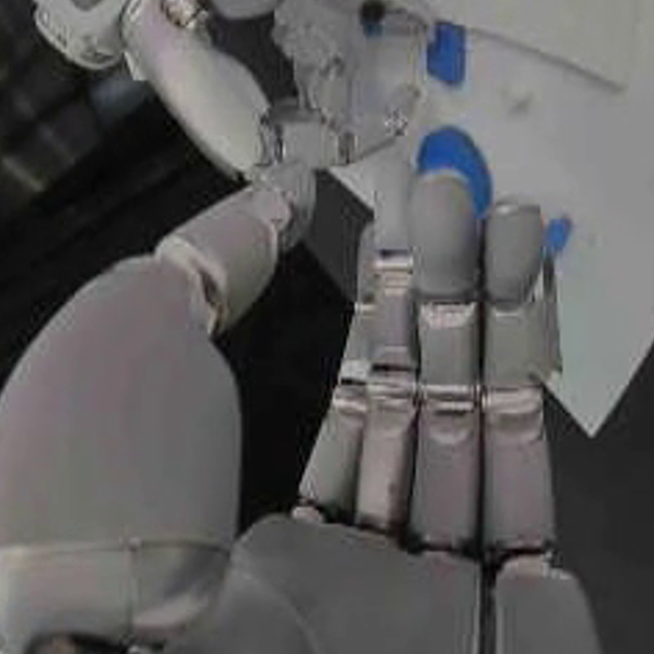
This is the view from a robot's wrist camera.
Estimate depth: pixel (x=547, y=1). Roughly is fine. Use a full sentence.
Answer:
The camera's distance to pixel (x=547, y=1) comes out to 12 cm.
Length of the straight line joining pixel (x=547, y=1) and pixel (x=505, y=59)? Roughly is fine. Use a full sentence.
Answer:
Taking depth into account, pixel (x=547, y=1) and pixel (x=505, y=59) are 4 cm apart.
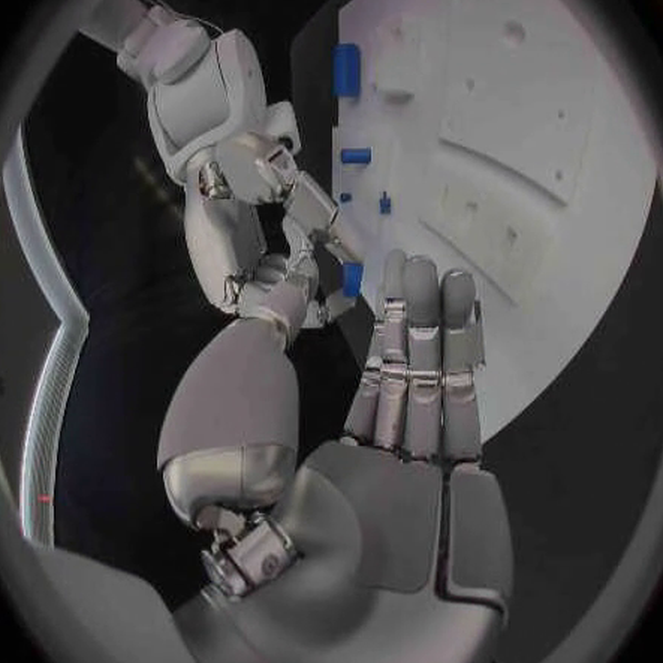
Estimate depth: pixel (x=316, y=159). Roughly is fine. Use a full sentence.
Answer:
The camera's distance to pixel (x=316, y=159) comes out to 39 cm.
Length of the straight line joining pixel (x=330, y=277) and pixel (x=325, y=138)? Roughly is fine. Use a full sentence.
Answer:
Taking depth into account, pixel (x=330, y=277) and pixel (x=325, y=138) are 27 cm apart.
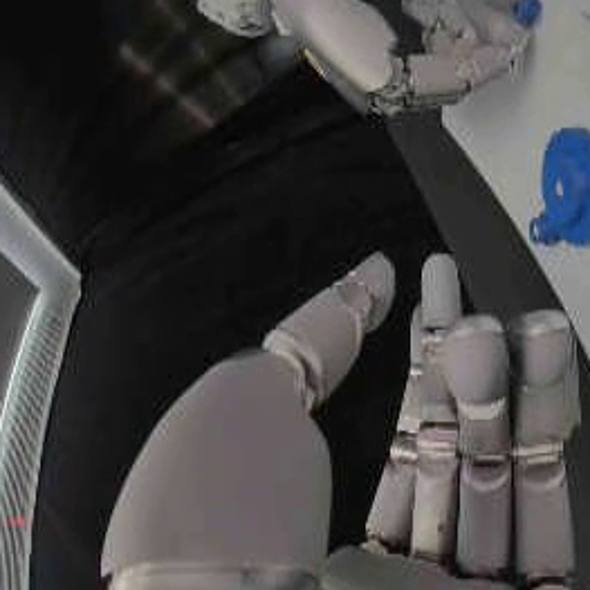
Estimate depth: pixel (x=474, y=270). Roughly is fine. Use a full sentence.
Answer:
The camera's distance to pixel (x=474, y=270) comes out to 38 cm.
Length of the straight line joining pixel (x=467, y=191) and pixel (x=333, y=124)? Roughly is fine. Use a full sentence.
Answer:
Taking depth into account, pixel (x=467, y=191) and pixel (x=333, y=124) are 96 cm apart.
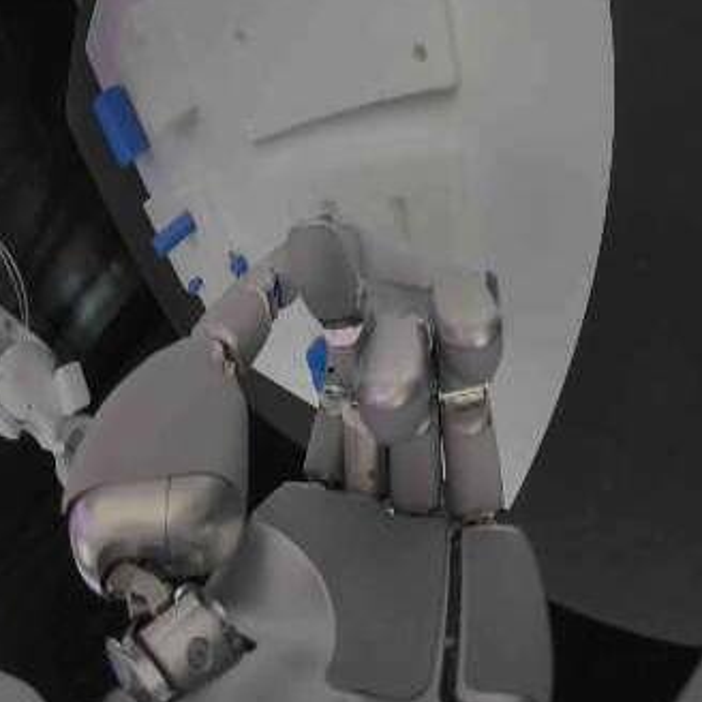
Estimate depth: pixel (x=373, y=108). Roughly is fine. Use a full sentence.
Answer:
The camera's distance to pixel (x=373, y=108) comes out to 9 cm.
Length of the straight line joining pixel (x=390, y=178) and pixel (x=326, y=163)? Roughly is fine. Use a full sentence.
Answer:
Taking depth into account, pixel (x=390, y=178) and pixel (x=326, y=163) are 3 cm apart.
